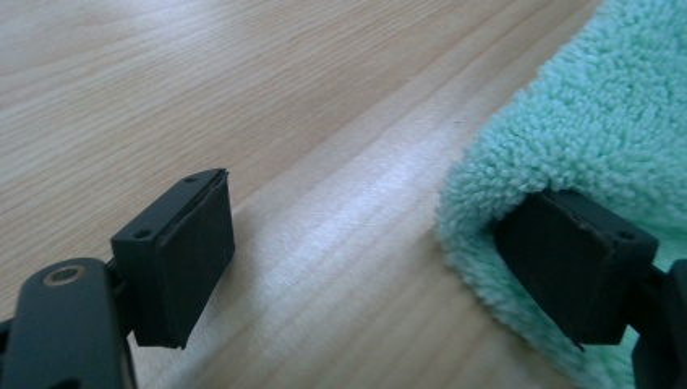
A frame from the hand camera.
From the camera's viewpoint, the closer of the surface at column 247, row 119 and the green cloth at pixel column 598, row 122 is the green cloth at pixel column 598, row 122.
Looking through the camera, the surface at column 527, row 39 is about 14.4 centimeters away.
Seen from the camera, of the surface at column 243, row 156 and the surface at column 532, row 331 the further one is the surface at column 243, row 156.
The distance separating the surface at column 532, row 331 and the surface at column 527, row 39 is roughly 11.8 centimeters.
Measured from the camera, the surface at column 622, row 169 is 8.2 centimeters away.
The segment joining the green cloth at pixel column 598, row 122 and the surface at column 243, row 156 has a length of 10.0 centimeters.
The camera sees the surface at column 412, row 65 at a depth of 13.6 centimeters.
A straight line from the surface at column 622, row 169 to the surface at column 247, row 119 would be 11.0 centimeters long.
